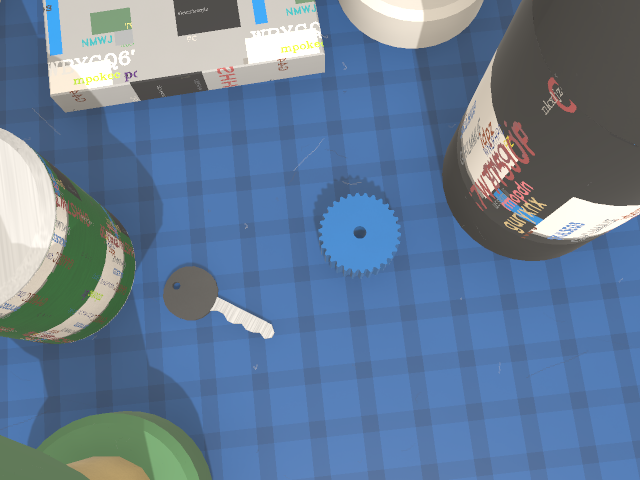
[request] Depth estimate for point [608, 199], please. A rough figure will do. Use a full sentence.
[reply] In camera coordinates, point [608, 199] has a depth of 23 cm.
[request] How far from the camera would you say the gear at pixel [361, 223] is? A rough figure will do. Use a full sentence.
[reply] Seen from the camera, the gear at pixel [361, 223] lies at a depth of 32 cm.
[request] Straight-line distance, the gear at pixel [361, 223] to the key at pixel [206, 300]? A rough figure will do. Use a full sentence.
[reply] The real-world distance between the gear at pixel [361, 223] and the key at pixel [206, 300] is approximately 9 cm.
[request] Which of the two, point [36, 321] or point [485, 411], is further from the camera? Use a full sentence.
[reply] Between point [36, 321] and point [485, 411], the one lying at greater depth is point [485, 411].
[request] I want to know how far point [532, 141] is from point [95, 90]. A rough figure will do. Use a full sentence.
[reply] Point [532, 141] and point [95, 90] are 22 cm apart.
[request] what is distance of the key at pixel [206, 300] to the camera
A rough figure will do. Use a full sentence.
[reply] The distance between the lens and the key at pixel [206, 300] is 33 cm.
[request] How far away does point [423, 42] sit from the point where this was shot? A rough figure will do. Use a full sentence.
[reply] Along the camera's viewing axis, point [423, 42] is 35 cm out.
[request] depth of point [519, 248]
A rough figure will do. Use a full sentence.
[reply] The camera's distance to point [519, 248] comes out to 32 cm.
